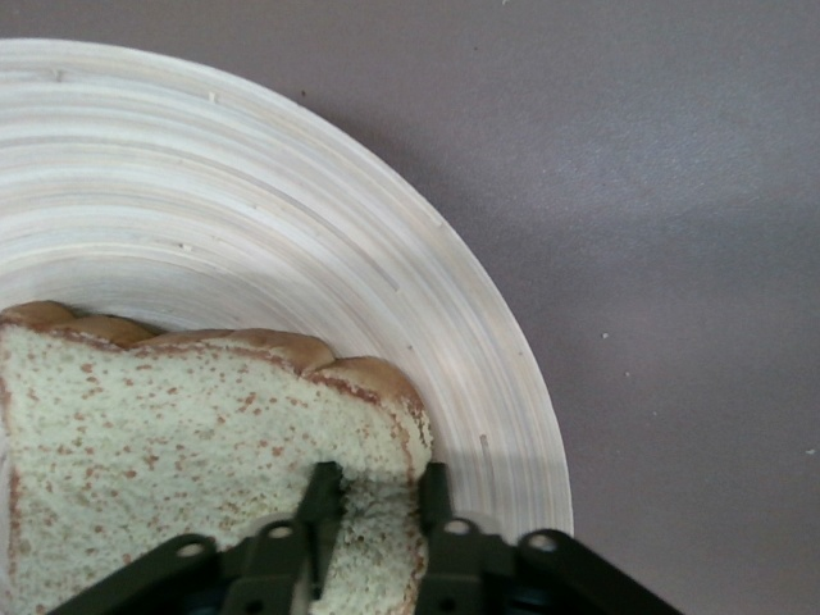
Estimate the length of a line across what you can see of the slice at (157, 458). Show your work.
Physical span ~ 13.1 cm
Edge pixels: (8, 458), (431, 458)
Span in the image = 431 - 8 = 423 px
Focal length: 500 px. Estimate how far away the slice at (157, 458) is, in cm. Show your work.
Depth = focal length * physical span / span in the image = 500 * 13.1 / 423 = 15.5 cm
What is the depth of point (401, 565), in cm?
15.7
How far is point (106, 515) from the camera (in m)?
0.159
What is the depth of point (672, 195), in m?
0.173
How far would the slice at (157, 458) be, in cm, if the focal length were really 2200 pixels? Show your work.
Depth = focal length * physical span / span in the image = 2200 * 13.1 / 423 = 68.1 cm
